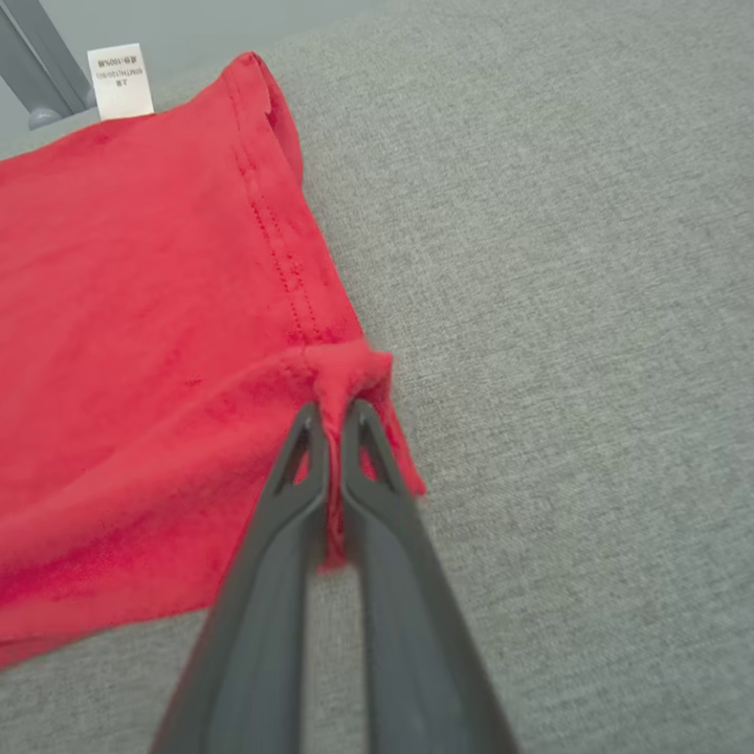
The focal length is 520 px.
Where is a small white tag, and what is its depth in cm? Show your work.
Pixel: (120, 85)
Opposite edges: (113, 47), (127, 117)
Span in pixels = sqrt((127 - 113)^2 + (117 - 47)^2) = 71 px
Actual span: about 3.2 cm
Depth = focal length * actual span / span in pixels = 520 * 3.2 / 71 = 23.4 cm
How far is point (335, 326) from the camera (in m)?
0.15
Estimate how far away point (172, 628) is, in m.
0.14
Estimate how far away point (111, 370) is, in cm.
17.4
